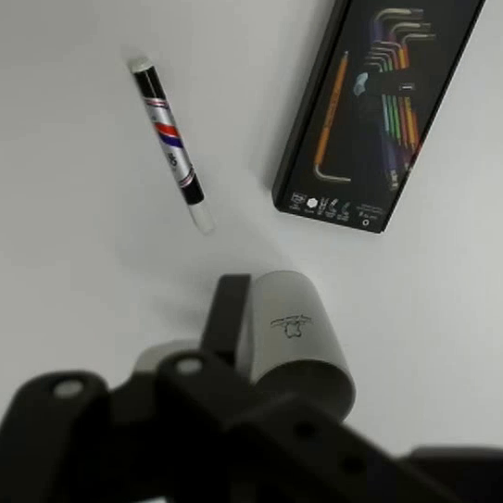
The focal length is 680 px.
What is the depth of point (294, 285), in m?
0.582
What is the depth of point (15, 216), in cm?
53.8
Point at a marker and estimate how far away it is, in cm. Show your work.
Location: (157, 106)
Opposite edges: (138, 58), (207, 234)
Span in the image = sqrt((207 - 138)**2 + (234 - 58)**2) = 189 px
Physical span ~ 15.2 cm
Depth = focal length * physical span / span in the image = 680 * 15.2 / 189 = 54.7 cm
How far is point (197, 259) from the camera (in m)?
0.583
